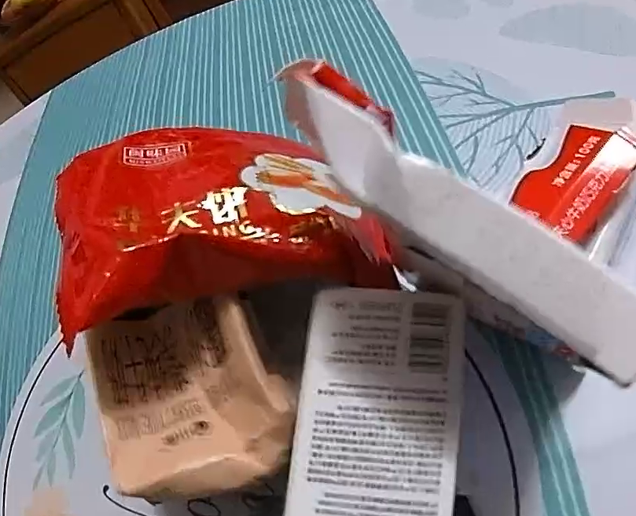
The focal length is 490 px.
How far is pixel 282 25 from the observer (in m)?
0.260

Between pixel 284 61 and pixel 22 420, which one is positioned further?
pixel 284 61

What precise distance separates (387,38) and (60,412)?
22.5cm

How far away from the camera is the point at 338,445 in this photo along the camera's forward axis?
95 millimetres

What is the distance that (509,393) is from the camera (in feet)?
0.407

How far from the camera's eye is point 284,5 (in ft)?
0.902

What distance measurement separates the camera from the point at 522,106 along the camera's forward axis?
0.602 ft

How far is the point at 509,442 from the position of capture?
117 mm

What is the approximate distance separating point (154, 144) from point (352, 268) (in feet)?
0.252

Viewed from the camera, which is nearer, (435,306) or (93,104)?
(435,306)

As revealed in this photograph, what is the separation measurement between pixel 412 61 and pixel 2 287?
0.226 m

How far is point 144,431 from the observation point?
10.8cm

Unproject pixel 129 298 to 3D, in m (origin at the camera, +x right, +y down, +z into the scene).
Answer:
(-0.042, 0.007, 0.102)

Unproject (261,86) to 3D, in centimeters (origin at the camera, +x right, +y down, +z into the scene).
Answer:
(-2.9, -8.6, 22.8)

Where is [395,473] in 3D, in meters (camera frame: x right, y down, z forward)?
(0.015, 0.043, 0.089)

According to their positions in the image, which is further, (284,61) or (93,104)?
(93,104)

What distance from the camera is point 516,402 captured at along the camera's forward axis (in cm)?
12.2

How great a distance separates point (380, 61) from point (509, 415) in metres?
0.171

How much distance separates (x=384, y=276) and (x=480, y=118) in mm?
100

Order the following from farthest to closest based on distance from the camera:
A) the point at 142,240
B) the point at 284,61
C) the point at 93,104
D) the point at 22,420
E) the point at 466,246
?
the point at 93,104
the point at 284,61
the point at 22,420
the point at 142,240
the point at 466,246

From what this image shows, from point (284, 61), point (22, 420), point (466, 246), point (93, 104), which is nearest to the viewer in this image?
point (466, 246)

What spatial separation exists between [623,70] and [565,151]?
10.8cm

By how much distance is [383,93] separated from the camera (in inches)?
8.02
